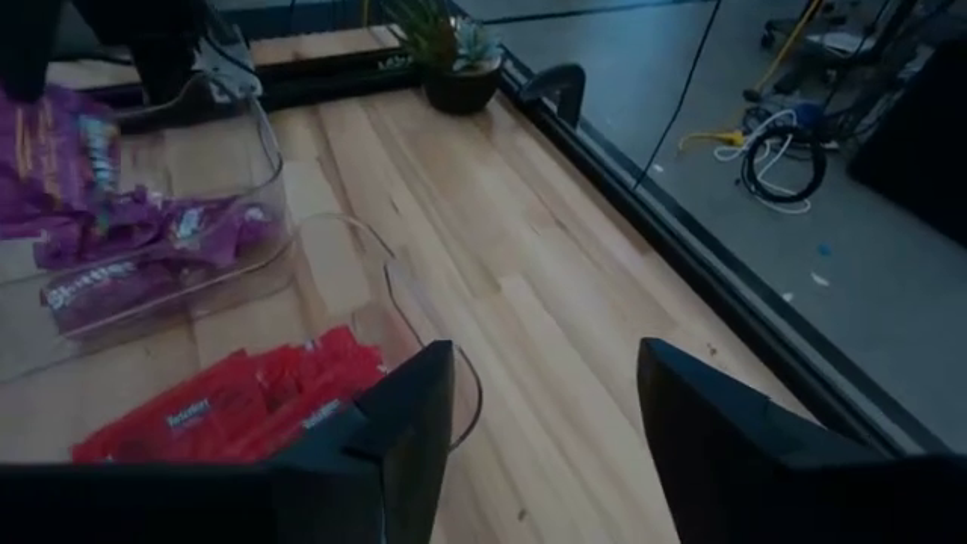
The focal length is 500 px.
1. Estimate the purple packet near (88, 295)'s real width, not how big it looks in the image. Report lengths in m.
0.036m
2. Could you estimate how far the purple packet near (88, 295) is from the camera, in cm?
34.3cm
